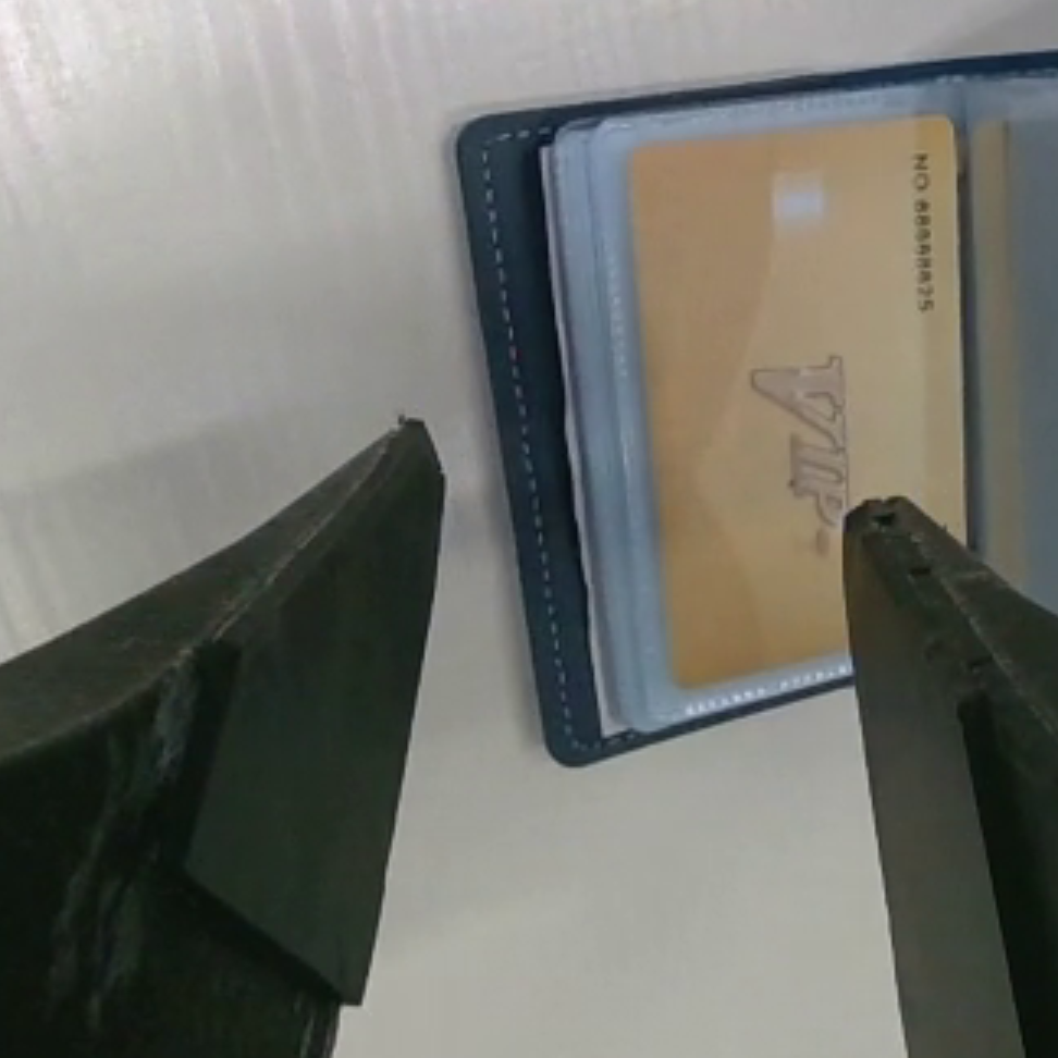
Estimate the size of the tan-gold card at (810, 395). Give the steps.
Physical span ~ 8.5 cm
Edge pixels: (789, 131), (832, 655)
Span in pixels = sqrt((832 - 789)**2 + (655 - 131)**2) = 526 px
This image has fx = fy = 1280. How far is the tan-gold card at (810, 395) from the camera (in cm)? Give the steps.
Depth = focal length * physical span / span in pixels = 1280 * 8.5 / 526 = 20.7 cm
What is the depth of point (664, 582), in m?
0.20
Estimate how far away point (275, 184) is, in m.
0.18
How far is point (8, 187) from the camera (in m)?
0.17
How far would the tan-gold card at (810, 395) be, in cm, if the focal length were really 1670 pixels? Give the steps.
Depth = focal length * physical span / span in pixels = 1670 * 8.5 / 526 = 27.0 cm
